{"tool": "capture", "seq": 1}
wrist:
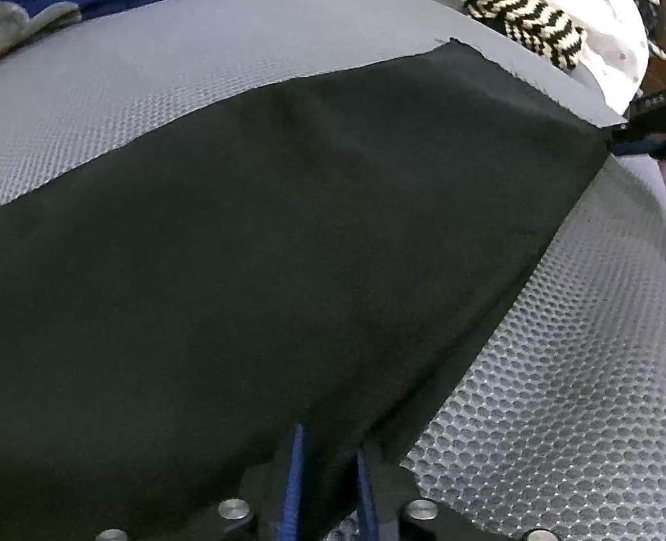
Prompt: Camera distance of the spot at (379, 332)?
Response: about 5.5 in

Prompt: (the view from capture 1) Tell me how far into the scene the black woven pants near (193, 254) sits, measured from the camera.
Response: about 5.8 in

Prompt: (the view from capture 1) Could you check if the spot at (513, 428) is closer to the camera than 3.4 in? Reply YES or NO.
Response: NO

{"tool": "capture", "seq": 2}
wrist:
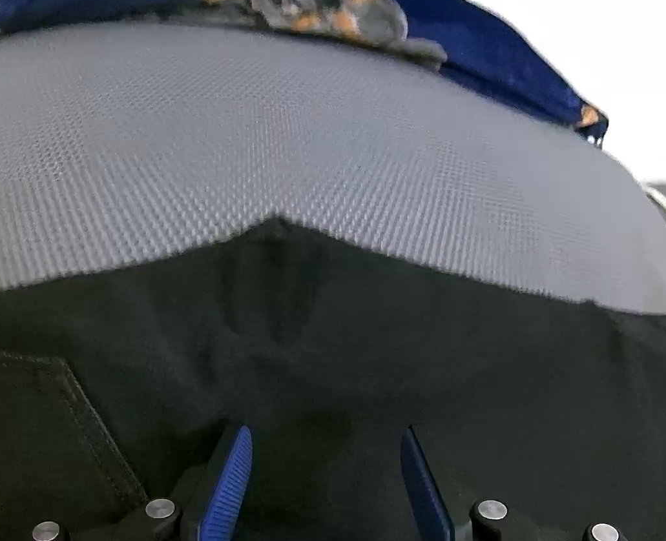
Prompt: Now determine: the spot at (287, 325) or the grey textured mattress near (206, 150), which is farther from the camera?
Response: the grey textured mattress near (206, 150)

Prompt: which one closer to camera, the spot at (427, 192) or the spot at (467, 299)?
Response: the spot at (467, 299)

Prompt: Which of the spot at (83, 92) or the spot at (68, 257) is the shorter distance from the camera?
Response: the spot at (68, 257)

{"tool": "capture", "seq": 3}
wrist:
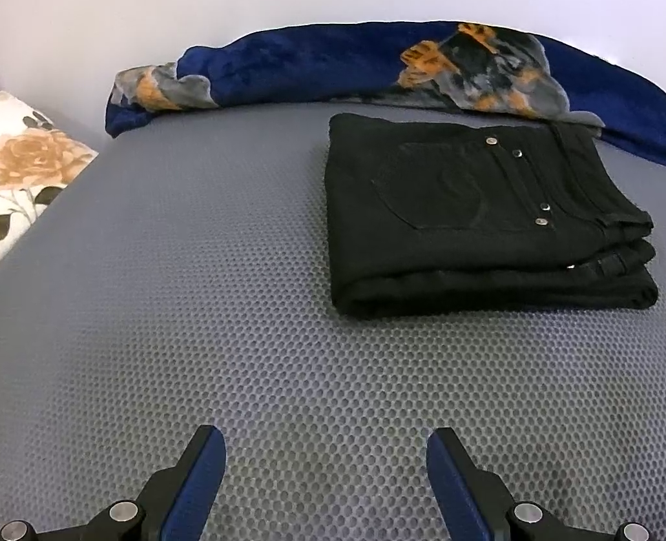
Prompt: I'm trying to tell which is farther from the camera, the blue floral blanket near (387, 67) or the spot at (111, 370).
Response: the blue floral blanket near (387, 67)

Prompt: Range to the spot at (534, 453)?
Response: about 6.9 in

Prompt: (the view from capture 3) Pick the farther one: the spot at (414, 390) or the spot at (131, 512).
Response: the spot at (414, 390)

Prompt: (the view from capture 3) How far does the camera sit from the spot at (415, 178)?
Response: about 12.0 in

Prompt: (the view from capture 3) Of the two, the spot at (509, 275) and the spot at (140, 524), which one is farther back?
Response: the spot at (509, 275)

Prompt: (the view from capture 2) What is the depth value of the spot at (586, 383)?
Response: about 7.8 in

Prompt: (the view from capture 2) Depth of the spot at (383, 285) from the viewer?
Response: about 7.7 in

